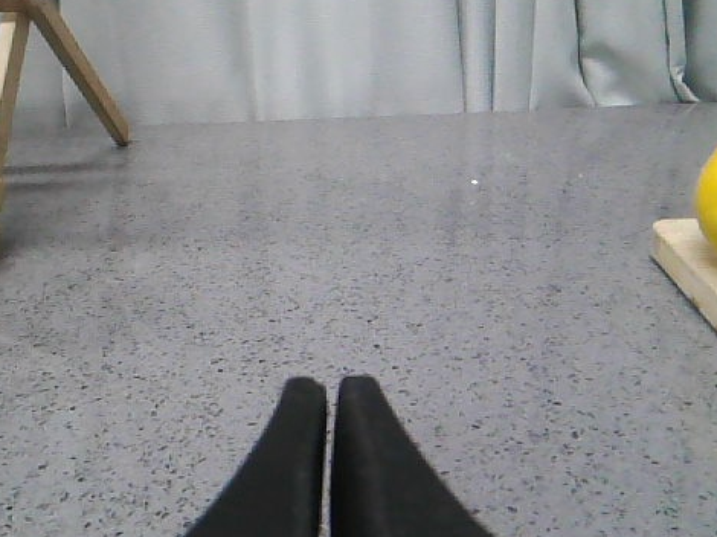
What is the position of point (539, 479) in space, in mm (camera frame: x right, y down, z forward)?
(57, 66, 247)

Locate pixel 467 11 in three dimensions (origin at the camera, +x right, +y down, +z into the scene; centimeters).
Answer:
(9.7, -22.9, 66.1)

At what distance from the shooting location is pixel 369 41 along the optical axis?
0.668 m

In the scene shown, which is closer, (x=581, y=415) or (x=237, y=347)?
(x=581, y=415)

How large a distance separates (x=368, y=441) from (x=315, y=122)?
60.9 cm

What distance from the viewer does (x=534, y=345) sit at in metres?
0.319

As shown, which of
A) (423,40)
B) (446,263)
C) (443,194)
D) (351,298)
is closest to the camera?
(351,298)

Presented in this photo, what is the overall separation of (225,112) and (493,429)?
1.643 feet

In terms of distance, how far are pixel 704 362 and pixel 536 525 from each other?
0.387 ft

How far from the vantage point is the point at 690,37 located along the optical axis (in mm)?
668

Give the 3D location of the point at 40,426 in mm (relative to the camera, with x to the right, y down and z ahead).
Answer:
(-118, 58, 282)

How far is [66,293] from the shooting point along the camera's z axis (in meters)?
0.381

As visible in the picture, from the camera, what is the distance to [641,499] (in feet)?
0.781

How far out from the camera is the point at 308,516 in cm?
7.8

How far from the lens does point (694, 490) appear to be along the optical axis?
0.241 m

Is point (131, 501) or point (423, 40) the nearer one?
point (131, 501)

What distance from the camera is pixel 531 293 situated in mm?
361

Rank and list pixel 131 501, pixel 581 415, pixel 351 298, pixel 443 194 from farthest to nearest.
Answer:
pixel 443 194 → pixel 351 298 → pixel 581 415 → pixel 131 501

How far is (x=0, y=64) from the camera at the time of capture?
0.421 metres

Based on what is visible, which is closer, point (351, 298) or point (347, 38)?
point (351, 298)

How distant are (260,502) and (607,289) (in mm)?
312

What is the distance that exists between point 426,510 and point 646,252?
350 mm

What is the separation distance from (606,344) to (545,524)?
0.358ft
